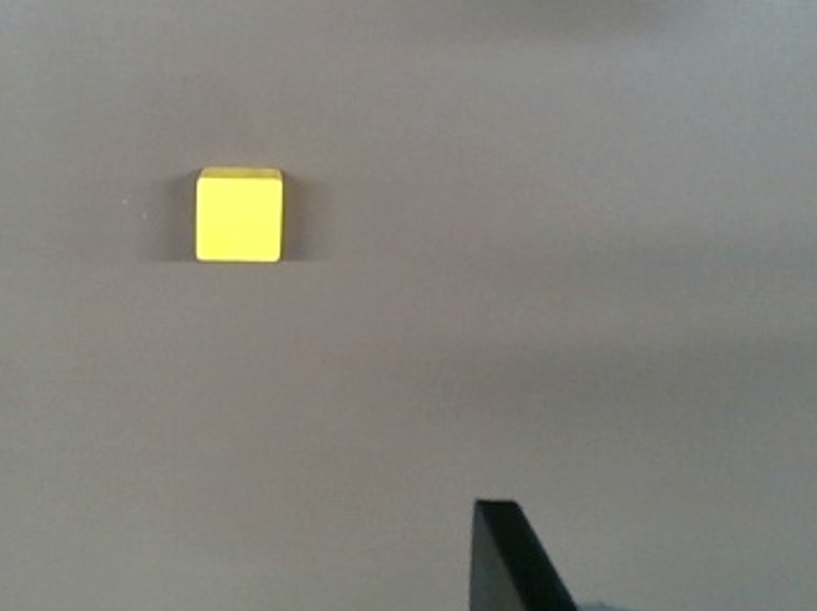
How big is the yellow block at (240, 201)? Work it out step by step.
Physical span ~ 5.5 cm
Edges: (240, 167), (240, 262)
Span in the image = 262 - 167 = 95 px
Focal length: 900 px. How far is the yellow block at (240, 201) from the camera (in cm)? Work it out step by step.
Depth = focal length * physical span / span in the image = 900 * 5.5 / 95 = 52.1 cm
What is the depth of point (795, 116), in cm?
56.5
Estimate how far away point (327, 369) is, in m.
0.590
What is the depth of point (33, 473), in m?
0.600
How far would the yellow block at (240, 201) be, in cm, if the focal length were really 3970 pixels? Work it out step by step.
Depth = focal length * physical span / span in the image = 3970 * 5.5 / 95 = 229.8 cm
